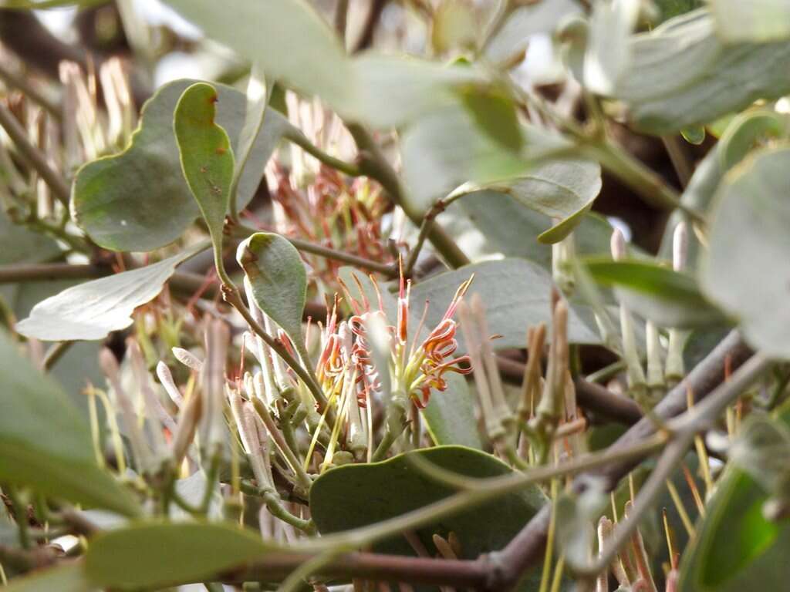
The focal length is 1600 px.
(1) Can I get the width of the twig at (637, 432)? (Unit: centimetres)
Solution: about 0.7 centimetres
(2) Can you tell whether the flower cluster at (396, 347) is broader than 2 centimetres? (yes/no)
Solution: yes
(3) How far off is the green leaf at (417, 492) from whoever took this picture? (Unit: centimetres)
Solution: about 39.5 centimetres
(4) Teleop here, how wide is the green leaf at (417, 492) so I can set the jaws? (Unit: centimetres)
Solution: about 2.6 centimetres
